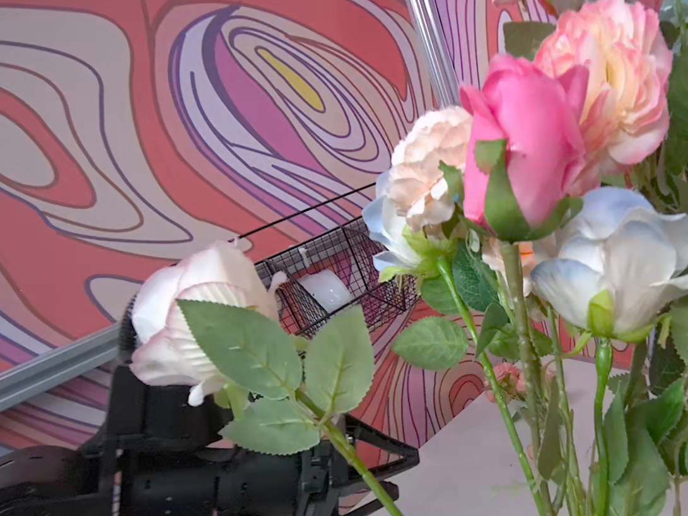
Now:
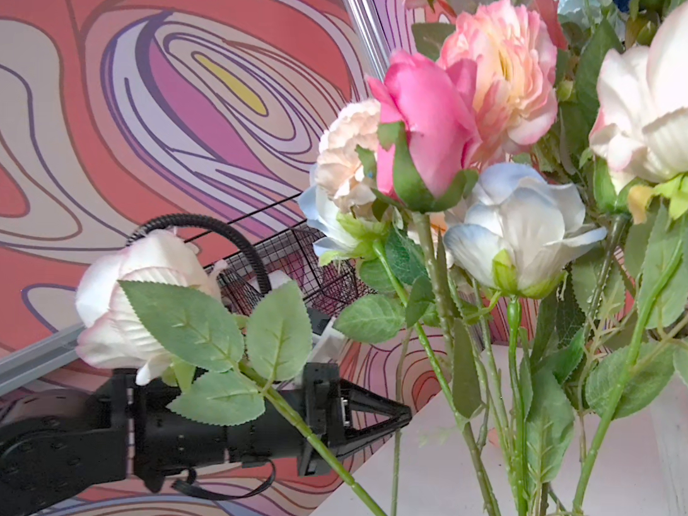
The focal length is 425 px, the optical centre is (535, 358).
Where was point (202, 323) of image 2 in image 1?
[260, 347]
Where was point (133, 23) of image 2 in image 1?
[201, 17]
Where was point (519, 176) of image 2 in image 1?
[627, 205]
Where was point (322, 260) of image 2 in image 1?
[383, 274]
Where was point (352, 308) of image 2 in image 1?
[412, 330]
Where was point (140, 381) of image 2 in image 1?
[192, 400]
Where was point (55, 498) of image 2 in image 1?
moved
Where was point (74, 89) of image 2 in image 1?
[143, 83]
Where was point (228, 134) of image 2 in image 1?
[286, 130]
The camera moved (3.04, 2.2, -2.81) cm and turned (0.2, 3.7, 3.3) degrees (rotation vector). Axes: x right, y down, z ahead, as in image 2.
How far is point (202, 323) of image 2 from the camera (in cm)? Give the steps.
Same point in image 1: (260, 347)
Lens distortion: small
Without the rotation = (260, 347) rotated by (-0.2, -3.7, -3.3) degrees = (219, 365)
Shift in y = 365 - 323 = 42 px
Pixels from centre = 365 - 358 = 7 px
Depth = (focal length * move down - pixels from centre * move ahead) / shift = (425 * 2.2 - 7 * (-2.81)) / 42 = (935 - (-19.67)) / 42 = 954.67 / 42 = 22.7 cm
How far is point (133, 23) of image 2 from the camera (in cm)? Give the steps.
Same point in image 1: (201, 17)
Lens distortion: small, but non-square pixels can throw off triangulation
Depth by eye ≈ 54.5 cm
